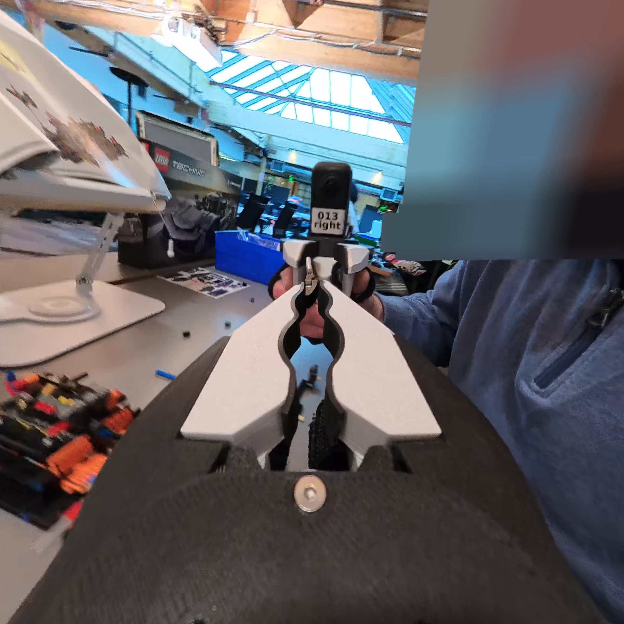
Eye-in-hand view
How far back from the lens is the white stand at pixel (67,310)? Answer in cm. 35.0 centimetres
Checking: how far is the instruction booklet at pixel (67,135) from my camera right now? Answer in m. 0.298 metres
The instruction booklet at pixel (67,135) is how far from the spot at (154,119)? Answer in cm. 69.9 centimetres
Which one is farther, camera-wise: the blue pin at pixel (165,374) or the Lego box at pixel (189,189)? The Lego box
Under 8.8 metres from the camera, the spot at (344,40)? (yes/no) Yes
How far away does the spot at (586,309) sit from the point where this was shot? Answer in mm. 206 millimetres
